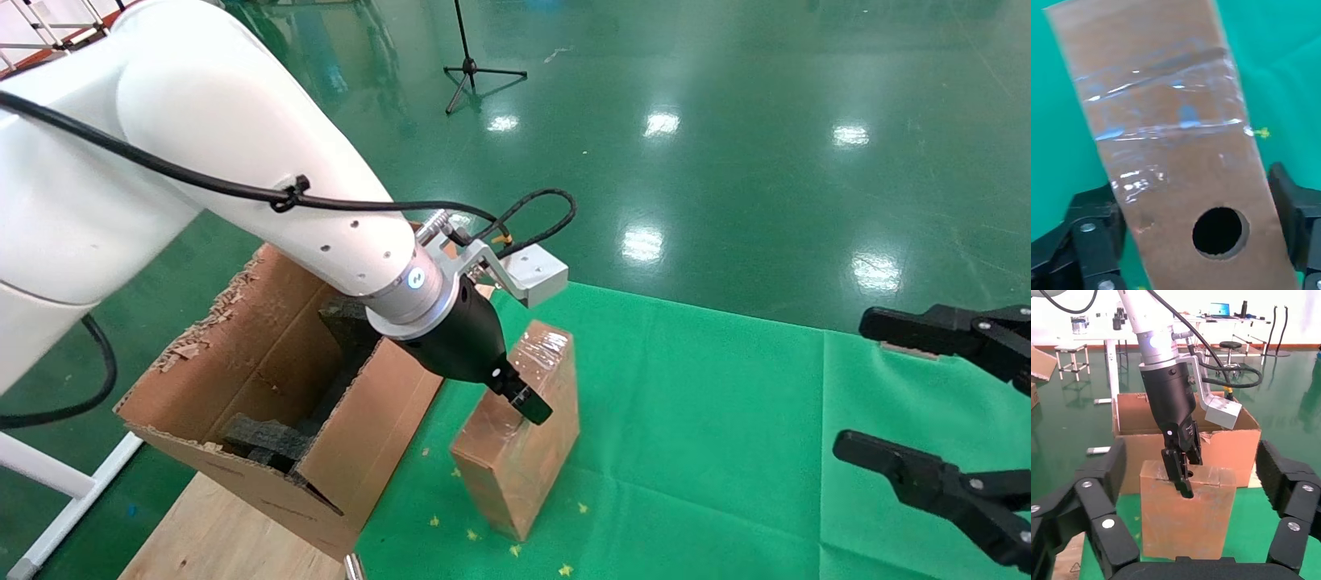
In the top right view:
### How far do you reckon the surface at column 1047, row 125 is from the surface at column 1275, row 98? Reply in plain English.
About 8 inches, straight-line.

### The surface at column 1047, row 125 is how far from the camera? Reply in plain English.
14 inches.

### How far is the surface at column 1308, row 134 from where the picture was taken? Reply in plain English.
It's about 14 inches away.

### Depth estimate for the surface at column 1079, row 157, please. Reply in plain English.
Roughly 14 inches.

